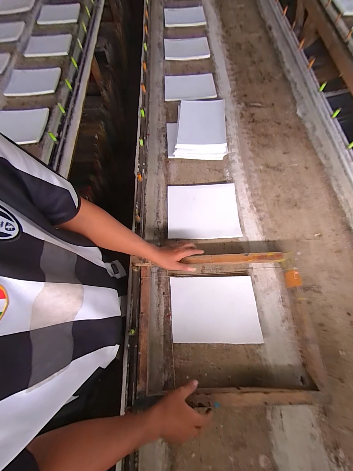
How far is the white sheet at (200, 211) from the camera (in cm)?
74.4
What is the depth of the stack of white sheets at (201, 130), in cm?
85.4
